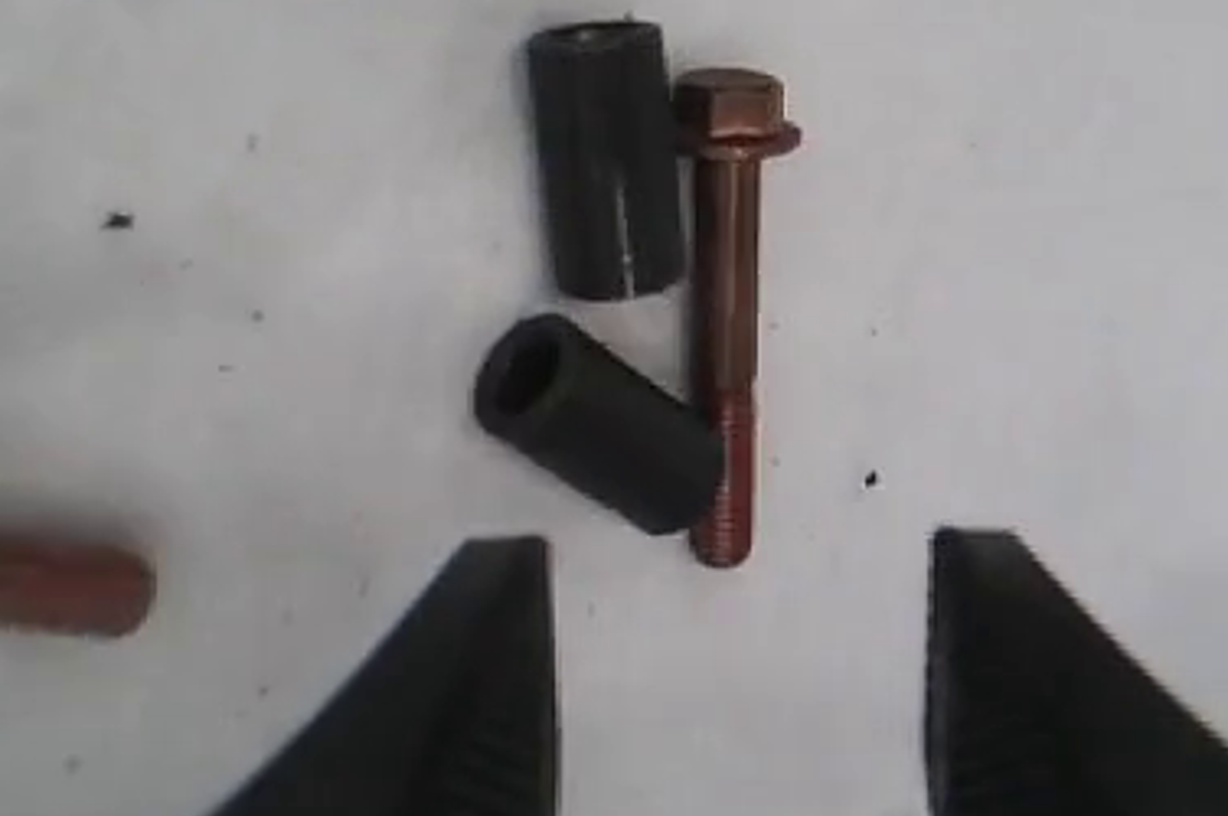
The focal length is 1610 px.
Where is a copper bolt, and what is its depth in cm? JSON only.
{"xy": [733, 112], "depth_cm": 21.7}
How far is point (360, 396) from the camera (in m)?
0.199
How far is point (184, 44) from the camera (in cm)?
17.8
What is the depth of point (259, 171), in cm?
18.6
